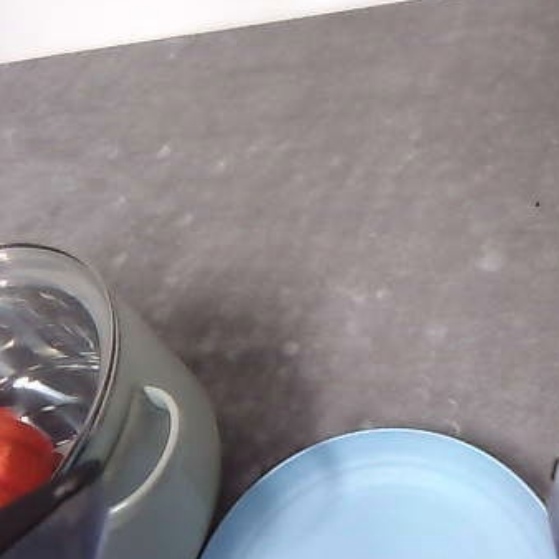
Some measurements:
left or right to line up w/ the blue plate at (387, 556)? Right
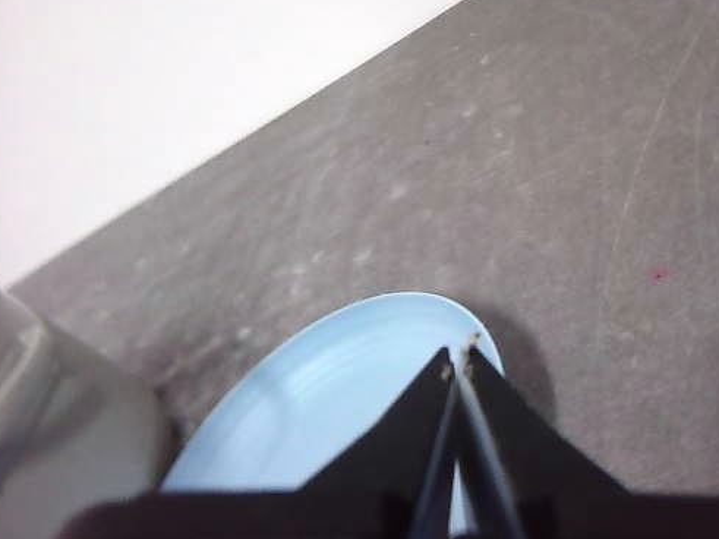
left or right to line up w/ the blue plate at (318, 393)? Left
